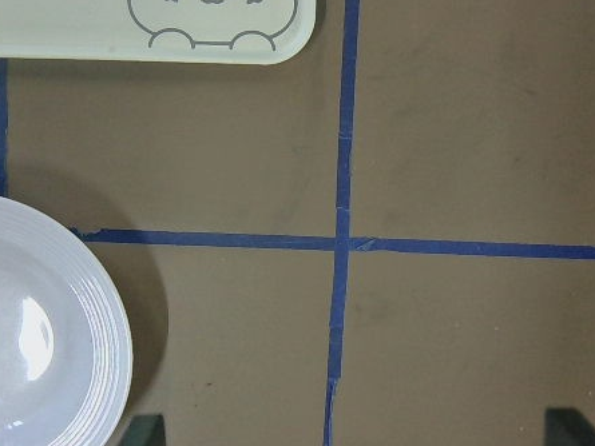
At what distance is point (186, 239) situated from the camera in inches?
17.83

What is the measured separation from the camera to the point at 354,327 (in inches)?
18.26

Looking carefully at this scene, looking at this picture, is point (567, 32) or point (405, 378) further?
point (405, 378)

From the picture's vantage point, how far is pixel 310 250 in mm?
455

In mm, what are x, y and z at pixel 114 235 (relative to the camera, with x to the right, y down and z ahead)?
(-133, 9, 453)

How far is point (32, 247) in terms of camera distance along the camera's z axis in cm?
42.4

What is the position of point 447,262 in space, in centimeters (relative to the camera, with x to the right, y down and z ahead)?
(11.0, 2.9, 45.6)

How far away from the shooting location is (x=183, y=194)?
44.8cm

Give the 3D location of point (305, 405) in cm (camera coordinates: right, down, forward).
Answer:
(0.6, 13.7, 47.3)

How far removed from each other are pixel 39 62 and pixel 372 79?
9.19 inches

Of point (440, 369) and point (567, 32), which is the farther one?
point (440, 369)

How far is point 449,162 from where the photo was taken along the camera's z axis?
0.45 meters

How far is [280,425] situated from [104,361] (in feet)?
0.46

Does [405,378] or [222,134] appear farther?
[405,378]

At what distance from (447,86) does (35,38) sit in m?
0.29

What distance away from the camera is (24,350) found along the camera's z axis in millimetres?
458

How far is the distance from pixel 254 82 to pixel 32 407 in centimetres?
28.7

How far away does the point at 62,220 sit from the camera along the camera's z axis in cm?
45.1

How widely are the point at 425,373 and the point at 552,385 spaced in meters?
0.10

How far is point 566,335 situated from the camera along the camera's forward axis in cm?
46.6

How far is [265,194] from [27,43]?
19.5 centimetres
